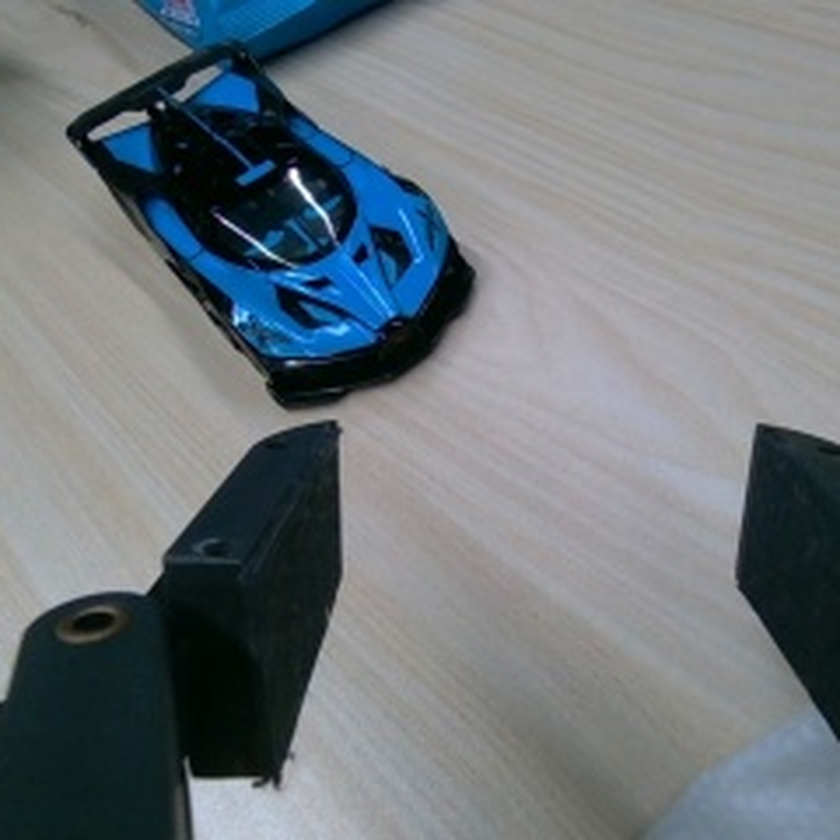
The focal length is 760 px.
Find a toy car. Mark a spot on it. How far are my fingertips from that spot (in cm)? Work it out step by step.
Where the fingertips would meet: at (528, 464), depth ≈ 11.2 cm
Toy car: at (306, 243), depth ≈ 21.2 cm
Ahead = object depth - fingertip depth = 21.2 - 11.2 = 10.0 cm
Right of the fingertips ≈ -5.4 cm
Down from the fingertips ≈ -5.6 cm
Straight-line distance = sqrt(ahead^2 + right^2 + down^2) = sqrt(10.0^2 + (-5.4)^2 + (-5.6)^2) = 12.7 cm
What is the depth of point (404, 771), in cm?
14.7
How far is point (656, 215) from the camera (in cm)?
22.7
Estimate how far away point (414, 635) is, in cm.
16.3
